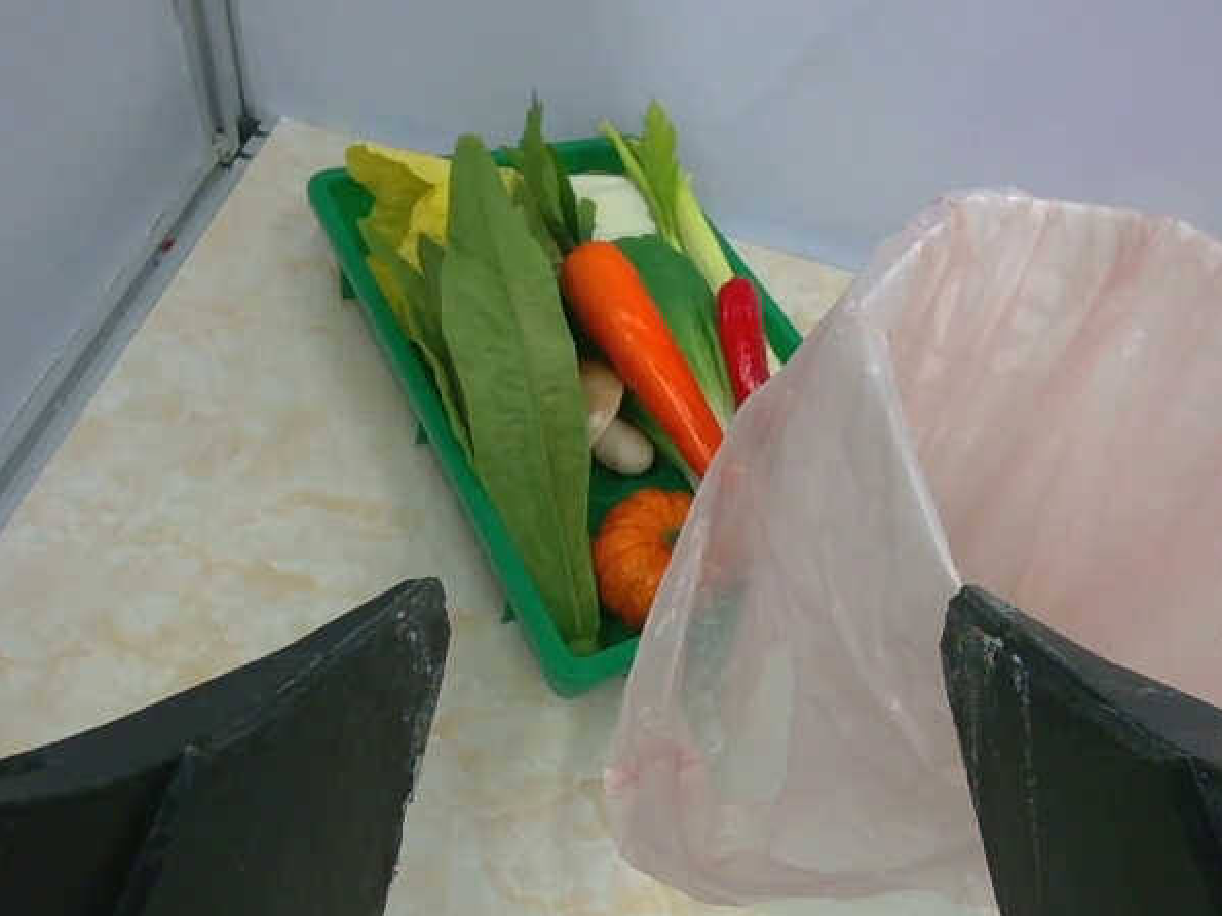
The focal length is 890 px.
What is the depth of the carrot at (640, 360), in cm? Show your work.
Actual size: about 3.6 cm
Edge pixels: (618, 373), (675, 340)
Size in pixels = sqrt((675 - 618)^2 + (373 - 340)^2) = 66 px
Depth = focal length * actual size / size in pixels = 890 * 3.6 / 66 = 48.5 cm
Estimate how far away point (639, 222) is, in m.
0.58
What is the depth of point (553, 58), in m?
0.63
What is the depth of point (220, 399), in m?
0.51
